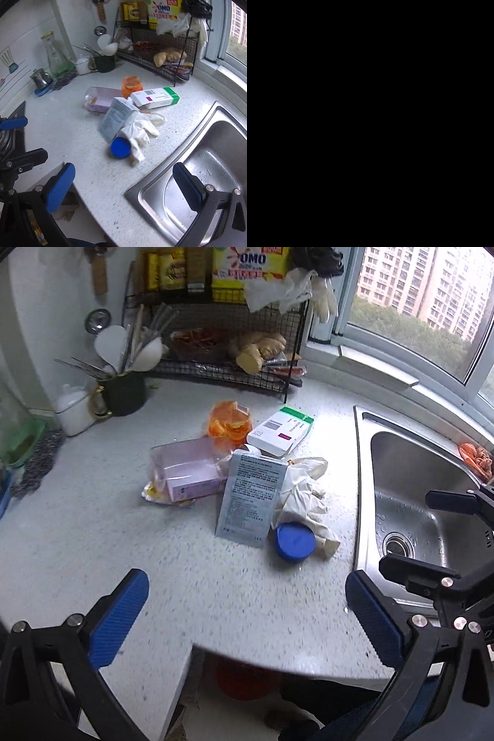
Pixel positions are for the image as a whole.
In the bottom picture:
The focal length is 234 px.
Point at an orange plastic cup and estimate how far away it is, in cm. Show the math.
Pixel: (230, 423)
Edge pixels: (210, 413), (248, 434)
Span in pixels = sqrt((248 - 210)^2 + (434 - 413)^2) = 43 px
Real span ≈ 5.8 cm
Depth = focal length * real span / span in pixels = 234 * 5.8 / 43 = 31.6 cm
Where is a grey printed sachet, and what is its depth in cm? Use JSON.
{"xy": [251, 498], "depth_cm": 25.7}
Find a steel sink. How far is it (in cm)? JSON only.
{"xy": [417, 490], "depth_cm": 49.1}
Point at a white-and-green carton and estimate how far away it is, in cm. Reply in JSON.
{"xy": [280, 431], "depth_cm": 30.5}
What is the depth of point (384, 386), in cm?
42.5
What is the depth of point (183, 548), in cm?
25.6
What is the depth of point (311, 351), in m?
0.434
